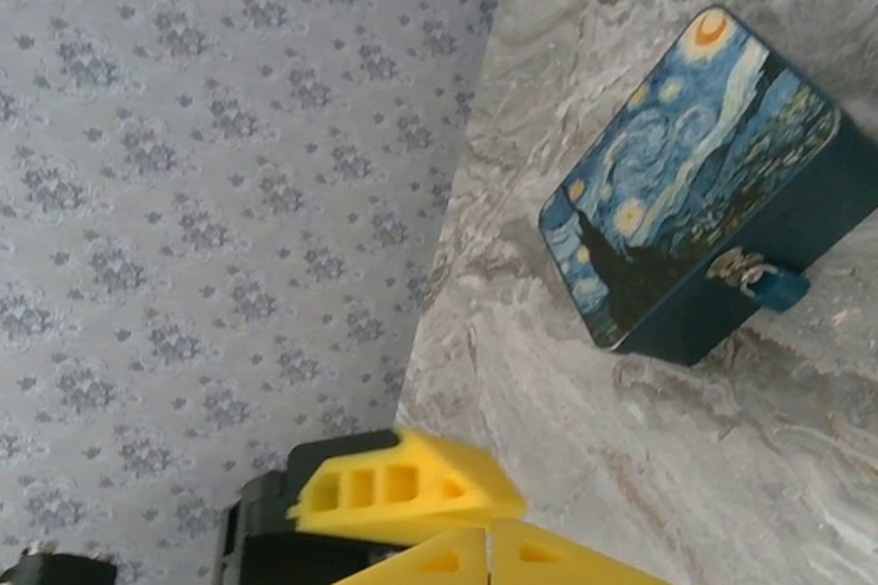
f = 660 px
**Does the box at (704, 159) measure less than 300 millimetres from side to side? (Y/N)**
Y

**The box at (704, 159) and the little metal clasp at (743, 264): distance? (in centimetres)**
6.0

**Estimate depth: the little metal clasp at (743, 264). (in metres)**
0.343

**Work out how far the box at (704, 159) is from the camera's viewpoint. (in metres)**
0.347

